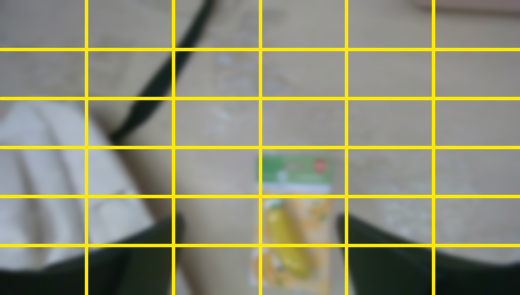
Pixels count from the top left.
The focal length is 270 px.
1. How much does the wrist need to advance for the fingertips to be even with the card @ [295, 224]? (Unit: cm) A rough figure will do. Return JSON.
{"value_cm": 6}
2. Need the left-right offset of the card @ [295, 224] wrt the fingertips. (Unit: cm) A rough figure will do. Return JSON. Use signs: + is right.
{"right_cm": 3}
